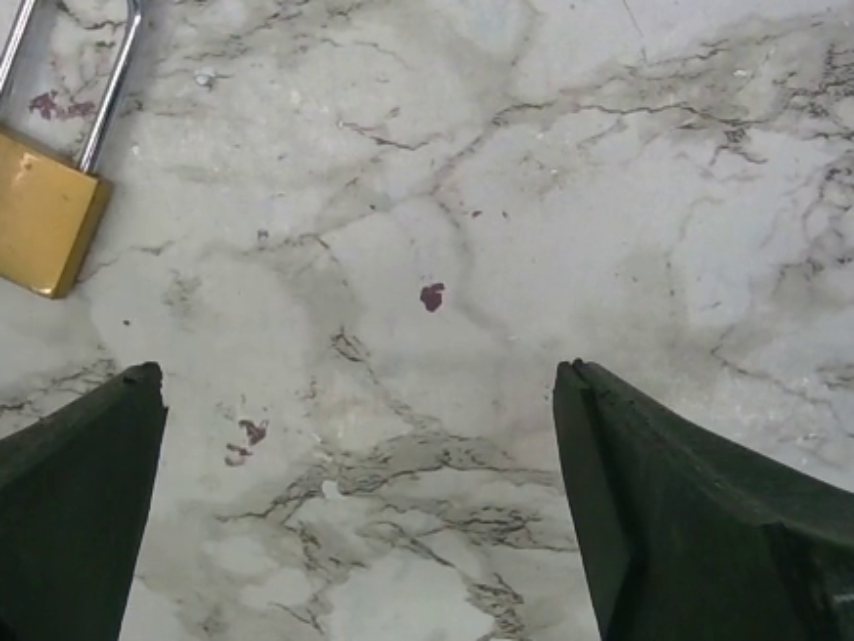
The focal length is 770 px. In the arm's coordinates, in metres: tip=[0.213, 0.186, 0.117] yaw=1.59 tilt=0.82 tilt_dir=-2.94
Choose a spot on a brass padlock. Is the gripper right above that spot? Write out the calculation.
Brass padlock: at (16, 210)
Going straight down, the gripper lands at: (439, 323)
Gap right in the image ≈ -0.139 m
Gap up in the image ≈ 0.040 m
Image right, in the arm's axes = (cos(yaw), sin(yaw)) = (cos(1.59), sin(1.59)) = (-0.019, 1.000)
Image up, in the arm's axes = (-sin(yaw), cos(yaw)) = (-1.000, -0.019)
Move = gap right × image right + gap up × image up = -0.139 × (-0.019, 1.000) + 0.040 × (-1.000, -0.019) = (-0.037, -0.140) m
New position = tip + move = (0.213, 0.186) + (-0.037, -0.140) = (0.176, 0.046) m
Length of the move = √((-0.037)² + (-0.140)²) = 0.145 m
Lined up (within 0.02 m)? 0.145 ≥ 0.02, so no
